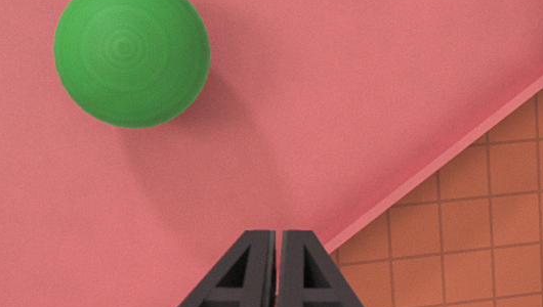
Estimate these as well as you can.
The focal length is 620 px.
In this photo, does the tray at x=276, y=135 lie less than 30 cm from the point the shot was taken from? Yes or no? Yes
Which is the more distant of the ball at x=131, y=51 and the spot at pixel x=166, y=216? Looks like the spot at pixel x=166, y=216.
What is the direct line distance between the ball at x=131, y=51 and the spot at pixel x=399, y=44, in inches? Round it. About 4 in, straight-line.
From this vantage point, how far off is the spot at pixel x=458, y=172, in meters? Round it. I'd say 0.21 m.
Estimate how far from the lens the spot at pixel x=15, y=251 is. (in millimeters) Somewhere near 195 mm.
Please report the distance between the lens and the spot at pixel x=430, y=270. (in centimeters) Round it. Somewhere near 21 cm.
